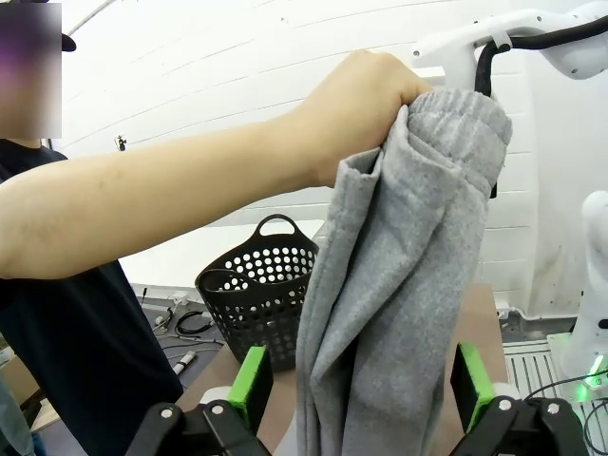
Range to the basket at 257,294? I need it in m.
around 0.53 meters

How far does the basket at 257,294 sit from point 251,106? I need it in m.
around 1.49 meters

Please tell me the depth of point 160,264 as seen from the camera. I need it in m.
around 1.27 meters

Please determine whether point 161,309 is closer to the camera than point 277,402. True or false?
false

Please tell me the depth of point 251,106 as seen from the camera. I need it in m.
around 1.78 meters

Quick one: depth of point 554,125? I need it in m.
around 1.25 meters

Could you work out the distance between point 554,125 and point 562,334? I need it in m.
around 1.09 meters

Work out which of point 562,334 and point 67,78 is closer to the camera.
point 562,334

